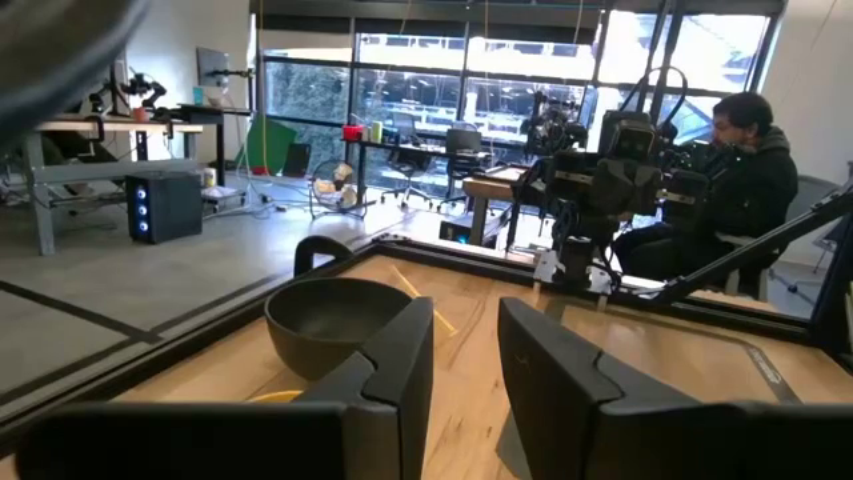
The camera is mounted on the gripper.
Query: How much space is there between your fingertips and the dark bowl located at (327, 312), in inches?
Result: 16.6 inches
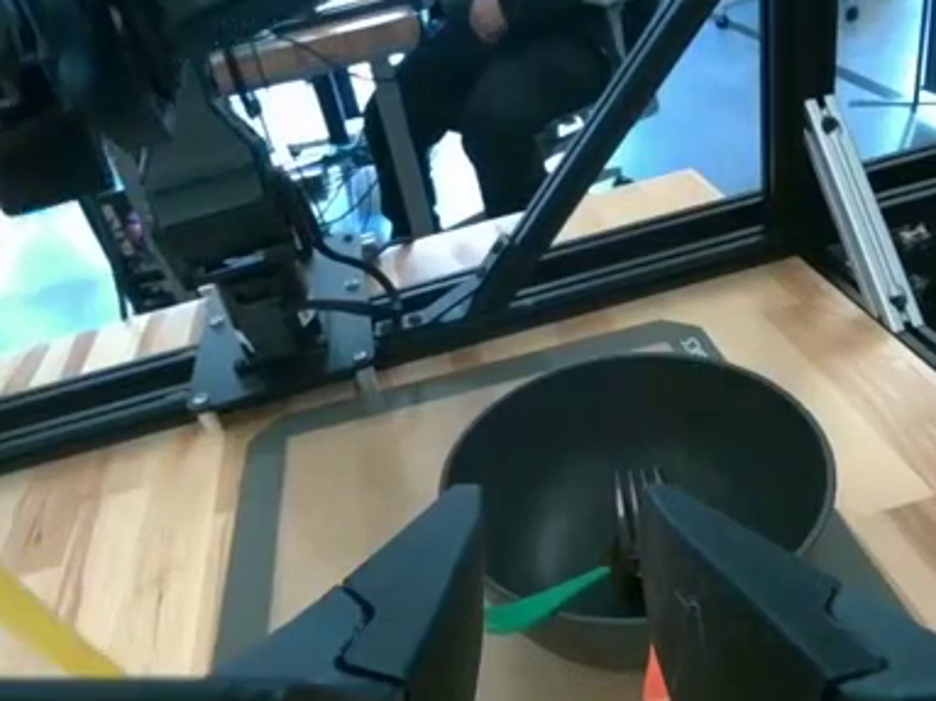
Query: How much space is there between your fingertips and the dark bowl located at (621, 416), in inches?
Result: 10.6 inches
